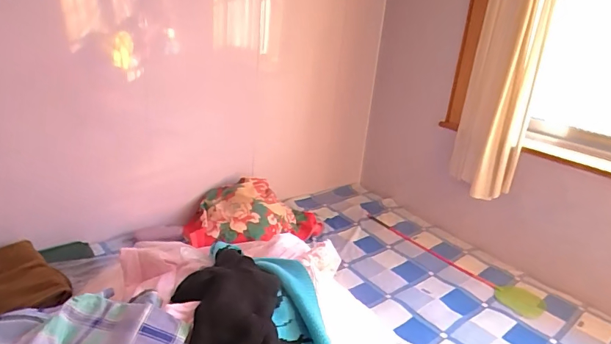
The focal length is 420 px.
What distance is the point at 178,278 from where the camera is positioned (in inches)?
42.68

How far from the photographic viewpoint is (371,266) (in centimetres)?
144.3

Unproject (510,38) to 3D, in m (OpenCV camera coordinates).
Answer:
(0.682, -0.444, 1.409)

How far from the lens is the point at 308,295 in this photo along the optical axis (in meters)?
0.89

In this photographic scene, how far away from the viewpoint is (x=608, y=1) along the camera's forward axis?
51.51 inches

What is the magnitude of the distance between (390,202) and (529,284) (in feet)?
2.15

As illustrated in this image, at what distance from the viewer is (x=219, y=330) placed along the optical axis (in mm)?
773

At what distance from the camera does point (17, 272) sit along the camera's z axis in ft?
3.64

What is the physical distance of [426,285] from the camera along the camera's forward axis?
53.46 inches

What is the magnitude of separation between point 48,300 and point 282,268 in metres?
0.60

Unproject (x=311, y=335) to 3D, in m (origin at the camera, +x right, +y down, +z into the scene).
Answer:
(0.011, 0.332, 0.859)

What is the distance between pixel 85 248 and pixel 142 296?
2.329ft

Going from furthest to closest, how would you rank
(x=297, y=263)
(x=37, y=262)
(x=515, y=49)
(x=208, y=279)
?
(x=515, y=49) > (x=37, y=262) > (x=297, y=263) > (x=208, y=279)

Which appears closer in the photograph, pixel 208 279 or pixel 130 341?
pixel 130 341

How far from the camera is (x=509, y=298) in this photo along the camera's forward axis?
4.330 ft

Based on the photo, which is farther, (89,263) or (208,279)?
(89,263)

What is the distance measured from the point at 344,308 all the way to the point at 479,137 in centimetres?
92.1

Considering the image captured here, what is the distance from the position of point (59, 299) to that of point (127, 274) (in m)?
0.17

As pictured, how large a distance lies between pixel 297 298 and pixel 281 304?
0.04 meters

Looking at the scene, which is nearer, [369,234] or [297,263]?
[297,263]

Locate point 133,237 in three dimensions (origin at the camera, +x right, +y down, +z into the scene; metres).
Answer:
(-0.589, 0.225, 1.444)

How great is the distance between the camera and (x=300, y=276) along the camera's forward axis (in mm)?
937

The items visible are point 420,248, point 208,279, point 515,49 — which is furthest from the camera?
point 420,248
